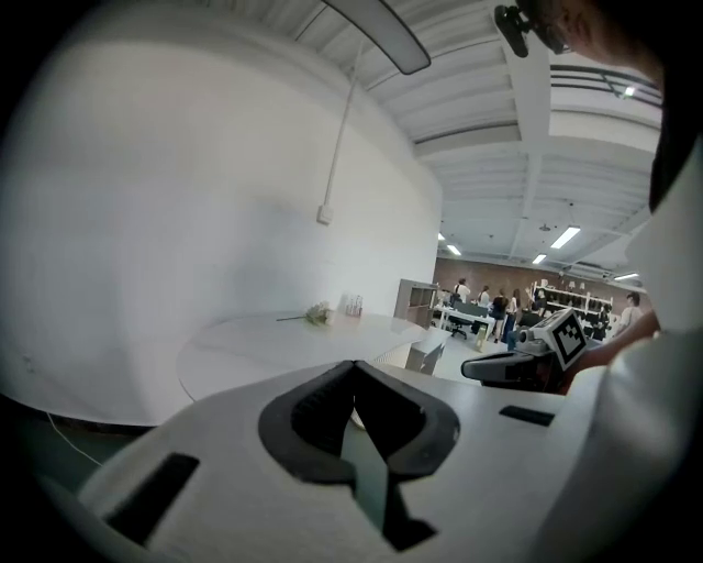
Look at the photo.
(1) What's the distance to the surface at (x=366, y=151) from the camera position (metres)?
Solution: Somewhere near 1.114 metres.
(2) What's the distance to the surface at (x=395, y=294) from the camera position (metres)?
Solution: Somewhere near 1.689 metres.
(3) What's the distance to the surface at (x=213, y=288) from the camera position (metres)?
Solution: Somewhere near 0.614 metres.
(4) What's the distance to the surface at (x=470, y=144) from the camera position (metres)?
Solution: Somewhere near 1.164 metres.
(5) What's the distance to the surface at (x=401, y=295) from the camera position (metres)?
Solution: Somewhere near 1.703 metres.
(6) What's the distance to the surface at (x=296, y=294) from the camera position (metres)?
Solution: Somewhere near 0.914 metres.
